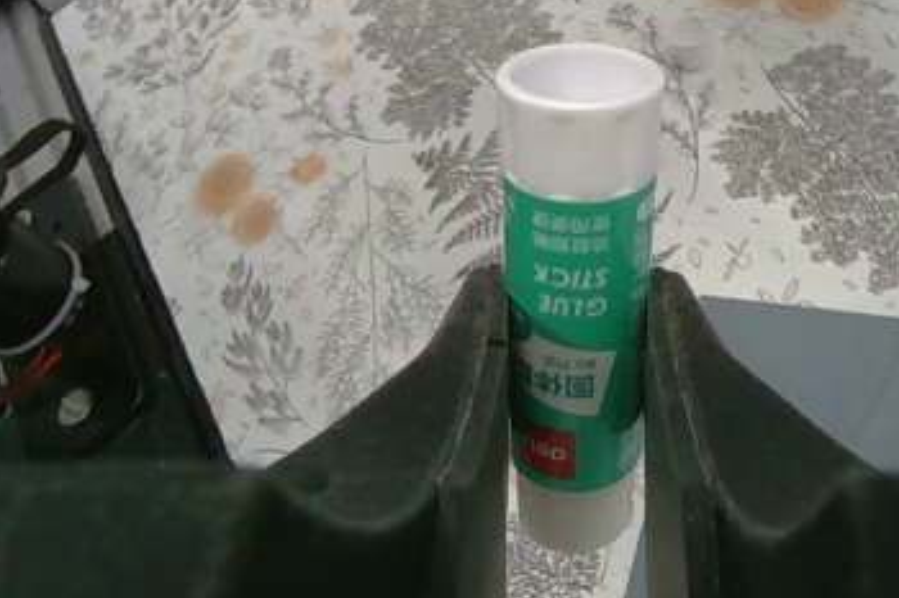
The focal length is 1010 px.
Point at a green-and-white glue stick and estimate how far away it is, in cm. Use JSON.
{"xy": [581, 106], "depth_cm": 11.3}
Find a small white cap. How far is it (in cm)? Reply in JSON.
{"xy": [563, 522], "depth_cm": 13.9}
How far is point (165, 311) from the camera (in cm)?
52.5
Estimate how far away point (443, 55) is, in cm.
55.6
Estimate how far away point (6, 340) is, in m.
0.515
